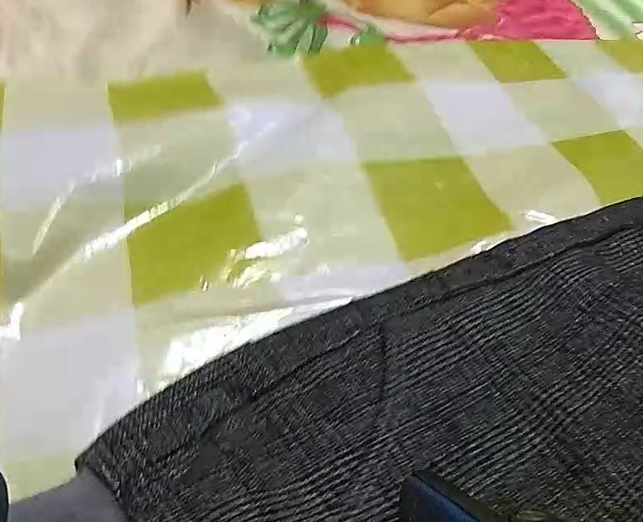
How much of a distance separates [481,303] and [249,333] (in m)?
0.088

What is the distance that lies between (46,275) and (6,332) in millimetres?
31

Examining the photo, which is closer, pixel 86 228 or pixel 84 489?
pixel 84 489

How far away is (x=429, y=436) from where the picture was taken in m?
0.182

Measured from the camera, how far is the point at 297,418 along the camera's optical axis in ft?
0.611

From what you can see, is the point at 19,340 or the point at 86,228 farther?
the point at 86,228

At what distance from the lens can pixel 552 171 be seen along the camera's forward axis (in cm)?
29.3

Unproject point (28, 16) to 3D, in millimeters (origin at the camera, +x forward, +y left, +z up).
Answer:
(447, 237, 218)

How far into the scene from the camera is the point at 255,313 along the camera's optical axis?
0.741 feet

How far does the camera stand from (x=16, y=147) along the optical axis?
260 millimetres

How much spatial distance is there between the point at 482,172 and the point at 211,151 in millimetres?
130

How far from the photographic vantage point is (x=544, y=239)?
0.253 m

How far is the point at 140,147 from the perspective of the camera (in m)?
0.281

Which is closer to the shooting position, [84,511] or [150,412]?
[84,511]

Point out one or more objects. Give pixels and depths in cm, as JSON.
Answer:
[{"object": "dark grey pants", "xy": [486, 418], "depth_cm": 18.7}, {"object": "bed", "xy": [118, 157], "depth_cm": 27.5}]

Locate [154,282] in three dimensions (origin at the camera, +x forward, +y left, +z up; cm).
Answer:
(23.4, 6.6, -0.8)

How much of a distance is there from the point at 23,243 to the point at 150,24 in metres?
0.276

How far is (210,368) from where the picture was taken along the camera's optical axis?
0.665 feet
